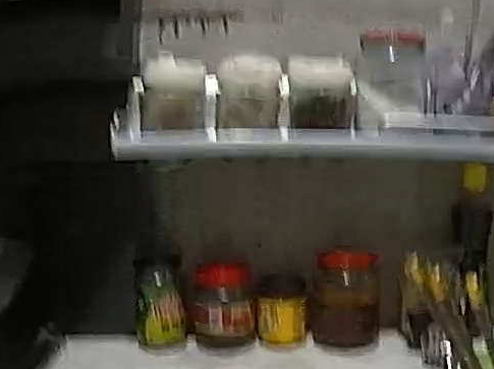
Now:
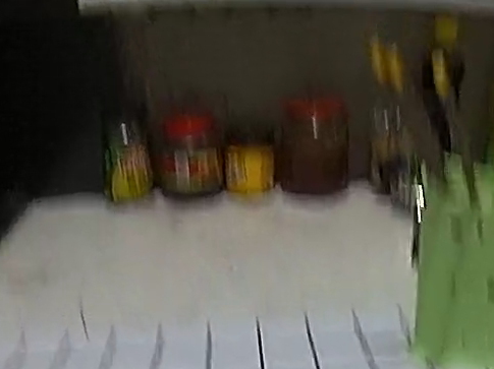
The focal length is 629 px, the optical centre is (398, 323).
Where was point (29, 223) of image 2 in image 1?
[63, 363]
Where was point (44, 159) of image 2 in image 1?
[77, 295]
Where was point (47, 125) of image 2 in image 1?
[80, 262]
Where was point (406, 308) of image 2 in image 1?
out of view
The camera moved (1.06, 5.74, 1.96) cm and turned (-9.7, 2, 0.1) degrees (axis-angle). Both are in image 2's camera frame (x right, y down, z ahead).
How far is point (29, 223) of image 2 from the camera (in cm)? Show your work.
Match in image 1: (63, 363)
Lens distortion: too large to triangulate
Depth ≈ 72.4 cm
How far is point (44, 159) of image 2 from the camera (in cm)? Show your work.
Match in image 1: (77, 295)
Lens distortion: too large to triangulate
Depth ≈ 76.9 cm
